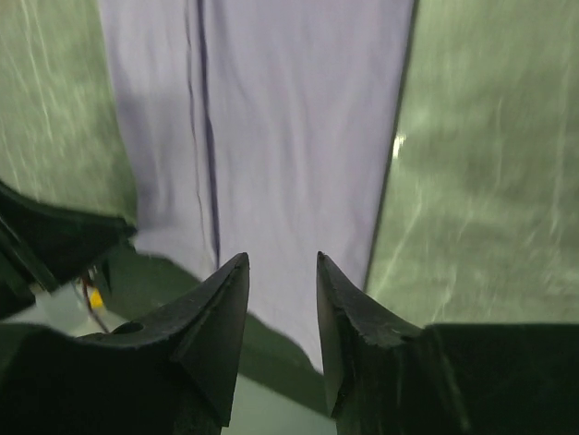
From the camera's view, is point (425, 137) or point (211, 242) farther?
point (211, 242)

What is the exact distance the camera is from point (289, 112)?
0.719 feet

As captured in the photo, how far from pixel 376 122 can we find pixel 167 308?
0.146m

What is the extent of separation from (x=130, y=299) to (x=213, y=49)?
0.349 meters

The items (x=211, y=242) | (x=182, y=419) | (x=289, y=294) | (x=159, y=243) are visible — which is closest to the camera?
(x=182, y=419)

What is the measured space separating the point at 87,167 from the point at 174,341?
1.313ft

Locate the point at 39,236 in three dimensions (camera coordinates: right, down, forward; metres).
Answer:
(-0.199, 0.015, 0.289)

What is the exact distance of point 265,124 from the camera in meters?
0.233

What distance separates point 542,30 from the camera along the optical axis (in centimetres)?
13.7

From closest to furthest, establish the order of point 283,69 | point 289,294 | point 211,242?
point 283,69, point 289,294, point 211,242

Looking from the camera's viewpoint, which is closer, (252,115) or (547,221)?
(547,221)

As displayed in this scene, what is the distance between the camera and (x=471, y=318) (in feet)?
0.669

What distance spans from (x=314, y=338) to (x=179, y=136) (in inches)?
7.51

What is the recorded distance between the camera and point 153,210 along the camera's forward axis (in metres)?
0.354

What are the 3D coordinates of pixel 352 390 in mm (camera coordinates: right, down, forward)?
(11, 29, 61)

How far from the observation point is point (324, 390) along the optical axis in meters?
0.303

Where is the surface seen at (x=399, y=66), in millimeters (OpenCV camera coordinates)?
(53, -73, 172)

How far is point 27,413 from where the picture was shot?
35 millimetres

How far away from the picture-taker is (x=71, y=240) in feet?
1.003

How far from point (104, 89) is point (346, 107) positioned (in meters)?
0.238

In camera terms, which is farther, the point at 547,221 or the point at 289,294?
the point at 289,294

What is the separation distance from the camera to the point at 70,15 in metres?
0.307

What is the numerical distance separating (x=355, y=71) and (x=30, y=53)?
1.202 feet
